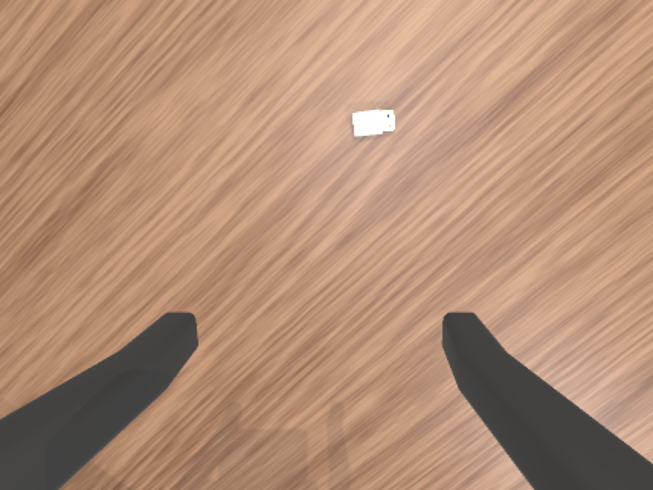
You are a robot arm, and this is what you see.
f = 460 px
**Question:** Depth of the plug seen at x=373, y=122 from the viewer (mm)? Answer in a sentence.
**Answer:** The plug seen at x=373, y=122 sits about 317 mm away.

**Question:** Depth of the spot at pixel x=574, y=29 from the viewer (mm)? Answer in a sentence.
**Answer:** The spot at pixel x=574, y=29 sits about 298 mm away.

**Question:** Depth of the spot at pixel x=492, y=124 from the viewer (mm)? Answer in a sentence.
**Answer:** The spot at pixel x=492, y=124 sits about 317 mm away.

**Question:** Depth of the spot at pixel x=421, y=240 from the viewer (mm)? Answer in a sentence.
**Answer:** The spot at pixel x=421, y=240 sits about 341 mm away.

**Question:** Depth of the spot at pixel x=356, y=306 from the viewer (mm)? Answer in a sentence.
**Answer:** The spot at pixel x=356, y=306 sits about 357 mm away.

